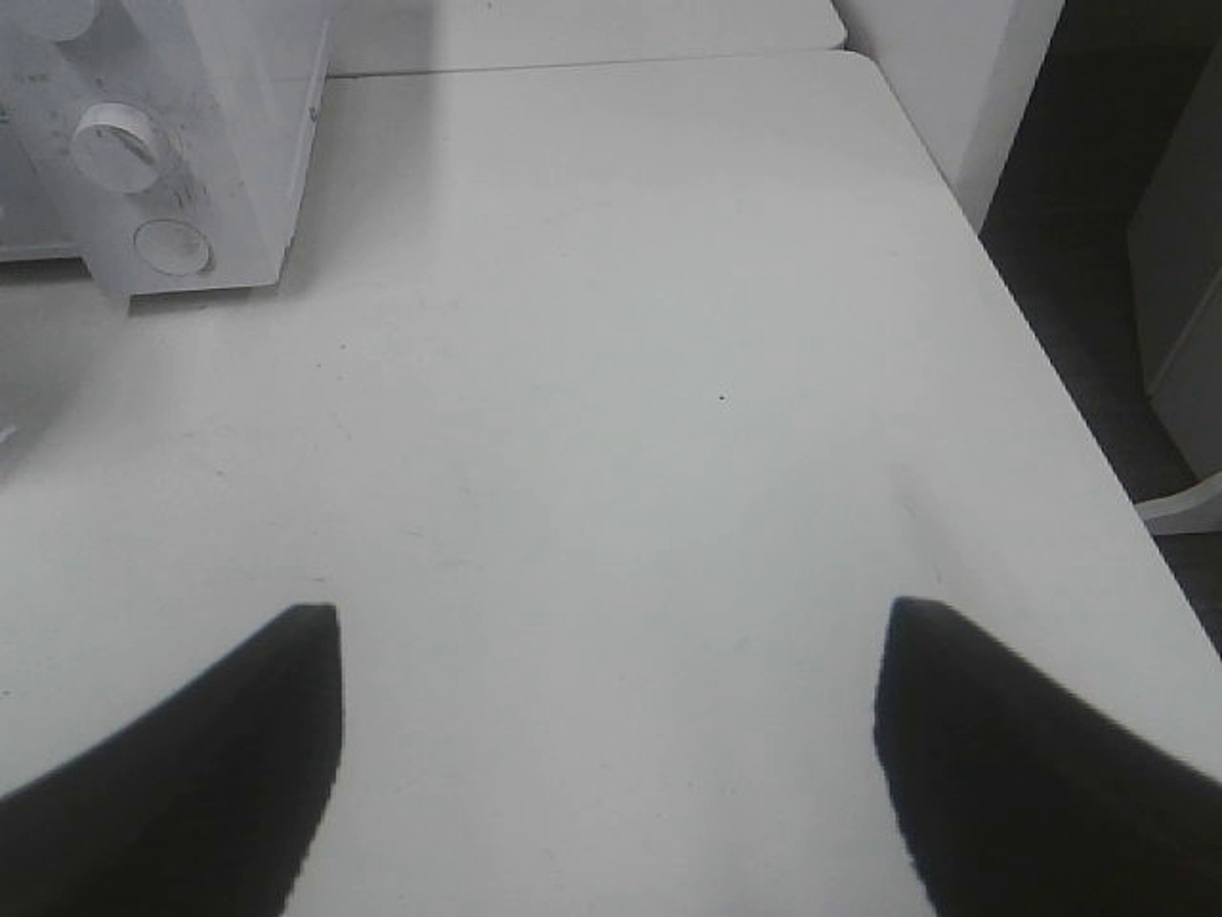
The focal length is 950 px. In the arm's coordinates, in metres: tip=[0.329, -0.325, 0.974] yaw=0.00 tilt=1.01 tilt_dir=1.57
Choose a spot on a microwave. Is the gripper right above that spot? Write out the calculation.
Microwave: pixel (212, 113)
Going straight down, the gripper lands: below the picture
Gap right in the picture ≈ -0.172 m
Gap up in the picture ≈ 0.328 m
Picture right, in the arm's axes = (cos(yaw), sin(yaw)) = (cos(0.00), sin(0.00)) = (1.000, 0.000)
Picture up, in the arm's axes = (-sin(yaw), cos(yaw)) = (0.000, 1.000)
Move = gap right * picture right + gap up * picture up = -0.172 * (1.000, 0.000) + 0.328 * (0.000, 1.000) = (-0.172, 0.328) m
New position = tip + move = (0.329, -0.325) + (-0.172, 0.328) = (0.157, 0.003) m
Distance to move = sqrt((-0.172)^2 + 0.328^2) = 0.370 m
Lined up (within 0.02 m)? 0.370 >= 0.02, so no
